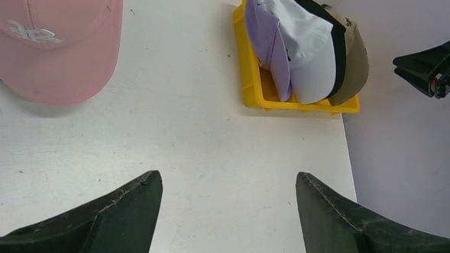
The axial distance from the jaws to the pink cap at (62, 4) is 18.4 cm.
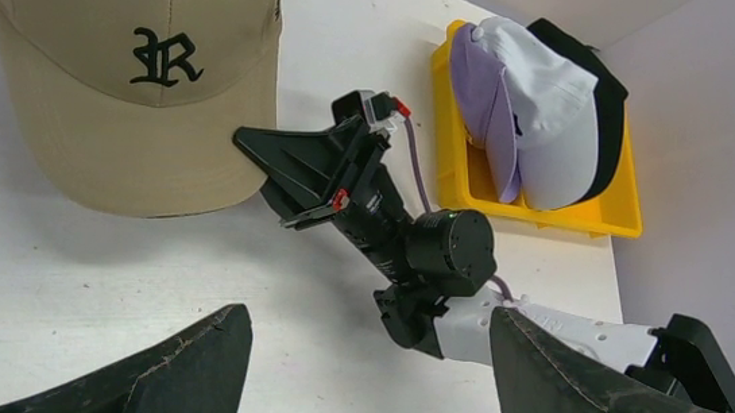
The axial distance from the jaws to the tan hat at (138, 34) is 21.7 cm.
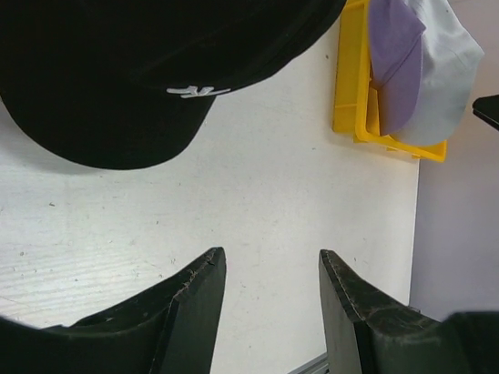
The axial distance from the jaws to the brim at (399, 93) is 36.3 cm.
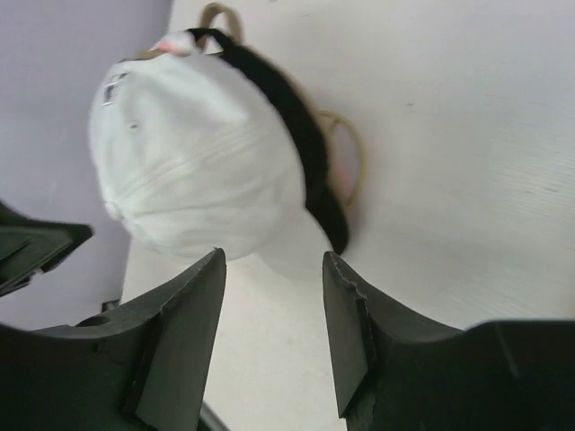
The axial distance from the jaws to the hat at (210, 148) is 9.8 cm.
